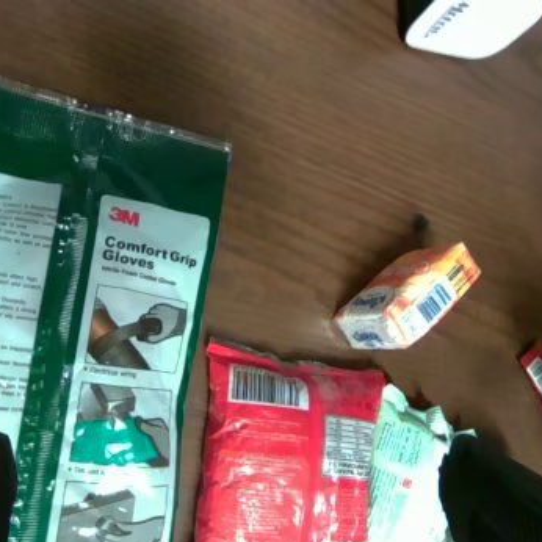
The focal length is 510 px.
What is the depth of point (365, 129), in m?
0.340
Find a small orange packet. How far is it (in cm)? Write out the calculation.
Pixel: (417, 289)
Endpoints: (353, 347), (464, 246)
Size in pixels = √((464 − 353)² + (347 − 246)²) = 150 px
Actual size ≈ 8.7 cm
Distance from the camera = focal length × actual size / size in pixels = 510 × 8.7 / 150 = 29.6 cm
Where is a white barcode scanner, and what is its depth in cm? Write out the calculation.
Pixel: (459, 28)
Endpoints: (403, 29), (527, 29)
Size in pixels = 527 − 403 = 124 px
Actual size ≈ 8.2 cm
Distance from the camera = focal length × actual size / size in pixels = 510 × 8.2 / 124 = 33.7 cm
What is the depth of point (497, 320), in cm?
37.0
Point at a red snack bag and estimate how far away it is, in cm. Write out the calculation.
Pixel: (281, 509)
Endpoints: (204, 452), (369, 462)
Size in pixels = √((369 − 204)² + (462 − 452)²) = 165 px
Actual size ≈ 9.0 cm
Distance from the camera = focal length × actual size / size in pixels = 510 × 9.0 / 165 = 27.8 cm
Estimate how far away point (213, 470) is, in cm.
25.9
